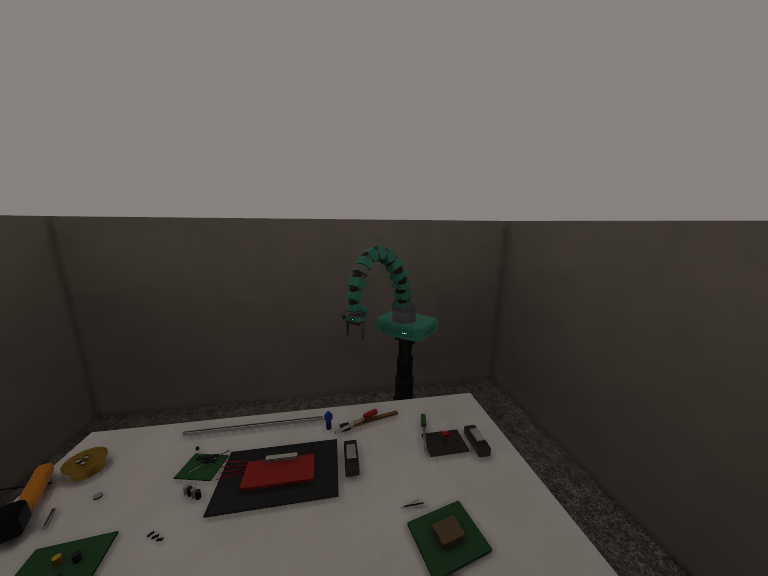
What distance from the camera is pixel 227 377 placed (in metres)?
2.75

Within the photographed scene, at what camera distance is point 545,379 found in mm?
2456

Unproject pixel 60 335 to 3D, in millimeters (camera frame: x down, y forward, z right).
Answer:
(383, 2284, -2608)

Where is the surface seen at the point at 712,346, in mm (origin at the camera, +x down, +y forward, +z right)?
(281, 1362, 1579)

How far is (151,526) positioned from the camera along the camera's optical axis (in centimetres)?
98.7

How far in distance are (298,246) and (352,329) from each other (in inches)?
37.98

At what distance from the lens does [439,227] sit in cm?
279.1

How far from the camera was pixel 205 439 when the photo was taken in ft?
4.53

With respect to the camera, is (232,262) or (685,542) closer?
(685,542)

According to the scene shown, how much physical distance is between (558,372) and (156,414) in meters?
3.61

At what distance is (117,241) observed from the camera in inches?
91.72

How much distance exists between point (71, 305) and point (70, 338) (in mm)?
276

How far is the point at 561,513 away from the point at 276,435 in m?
1.25

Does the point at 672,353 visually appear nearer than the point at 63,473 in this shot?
No

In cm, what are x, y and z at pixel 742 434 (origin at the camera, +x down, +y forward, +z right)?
(65.7, 127.1, 160.8)

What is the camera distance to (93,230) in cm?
228.3

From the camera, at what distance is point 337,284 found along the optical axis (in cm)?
273.7

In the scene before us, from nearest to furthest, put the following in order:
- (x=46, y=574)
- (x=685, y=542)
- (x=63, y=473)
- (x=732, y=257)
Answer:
1. (x=46, y=574)
2. (x=63, y=473)
3. (x=732, y=257)
4. (x=685, y=542)

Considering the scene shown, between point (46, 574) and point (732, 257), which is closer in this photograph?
point (46, 574)

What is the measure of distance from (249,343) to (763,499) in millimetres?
3299

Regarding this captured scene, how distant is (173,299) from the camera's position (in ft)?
8.22

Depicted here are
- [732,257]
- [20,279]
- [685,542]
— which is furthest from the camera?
[20,279]

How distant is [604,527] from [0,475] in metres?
3.84
